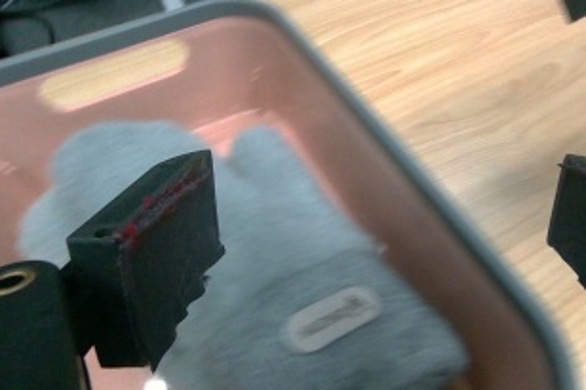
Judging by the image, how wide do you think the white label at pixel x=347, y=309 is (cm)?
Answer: 1.5
